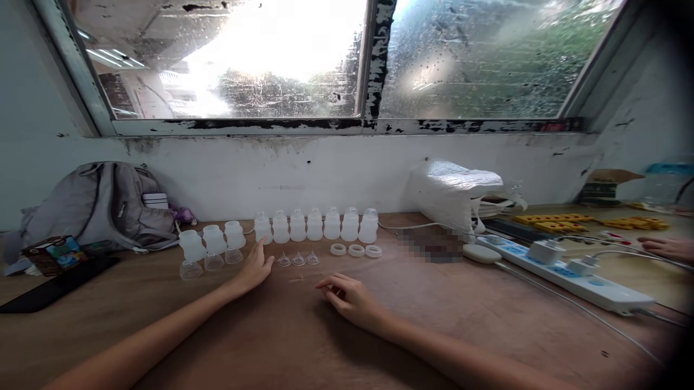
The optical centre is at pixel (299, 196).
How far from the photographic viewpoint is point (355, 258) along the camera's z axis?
44.9 centimetres

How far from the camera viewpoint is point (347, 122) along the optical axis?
622mm

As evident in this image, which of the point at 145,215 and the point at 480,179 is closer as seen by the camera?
the point at 480,179

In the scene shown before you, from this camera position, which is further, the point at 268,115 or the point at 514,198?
the point at 514,198

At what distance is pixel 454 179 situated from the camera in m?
0.49

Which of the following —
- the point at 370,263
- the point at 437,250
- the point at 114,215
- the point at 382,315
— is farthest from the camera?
the point at 114,215

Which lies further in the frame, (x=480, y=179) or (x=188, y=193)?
(x=188, y=193)

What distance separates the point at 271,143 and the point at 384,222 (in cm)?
58.4

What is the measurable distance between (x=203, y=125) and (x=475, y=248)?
948 mm

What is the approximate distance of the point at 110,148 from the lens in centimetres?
56.9

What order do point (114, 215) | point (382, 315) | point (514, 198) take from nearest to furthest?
point (382, 315) → point (114, 215) → point (514, 198)

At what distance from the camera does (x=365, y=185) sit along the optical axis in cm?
69.3

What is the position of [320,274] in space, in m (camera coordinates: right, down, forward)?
(0.049, 0.242, 0.399)

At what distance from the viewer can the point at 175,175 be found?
0.63 metres

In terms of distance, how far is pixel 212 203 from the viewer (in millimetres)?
689

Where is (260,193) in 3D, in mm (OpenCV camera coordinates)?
(-156, -12, 683)

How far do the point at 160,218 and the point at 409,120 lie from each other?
1.03 meters

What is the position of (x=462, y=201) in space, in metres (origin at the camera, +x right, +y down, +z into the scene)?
(0.426, 0.019, 0.451)

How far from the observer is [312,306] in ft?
1.04

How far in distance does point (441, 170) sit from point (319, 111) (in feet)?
1.63

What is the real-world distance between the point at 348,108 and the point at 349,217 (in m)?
0.51

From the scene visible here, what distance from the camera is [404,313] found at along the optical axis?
301 mm

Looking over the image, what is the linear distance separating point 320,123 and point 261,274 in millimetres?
633
